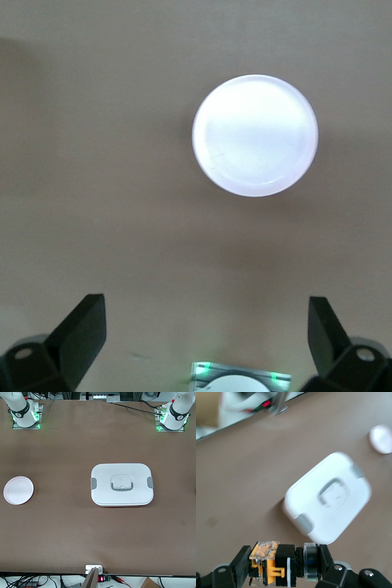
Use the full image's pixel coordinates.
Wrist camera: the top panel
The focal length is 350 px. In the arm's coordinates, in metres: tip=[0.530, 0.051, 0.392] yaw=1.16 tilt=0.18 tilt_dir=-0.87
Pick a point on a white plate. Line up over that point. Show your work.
White plate: at (255, 136)
Going straight down, the gripper lands at: (244, 148)
Error right in the picture ≈ 0.018 m
Error up in the picture ≈ 0.019 m
Picture right, in the arm's axes = (cos(yaw), sin(yaw)) = (cos(1.16), sin(1.16)) = (0.399, 0.917)
Picture up, in the arm's axes = (-sin(yaw), cos(yaw)) = (-0.917, 0.399)
Move = error right × picture right + error up × picture up = 0.018 × (0.399, 0.917) + 0.019 × (-0.917, 0.399) = (-0.010, 0.024) m
Target = tip + move = (0.530, 0.051) + (-0.010, 0.024) = (0.520, 0.075) m
Distance to move = √((-0.010)² + 0.024²) = 0.026 m
Lined up before moving (within 0.02 m)? 0.026 ≥ 0.02, so no
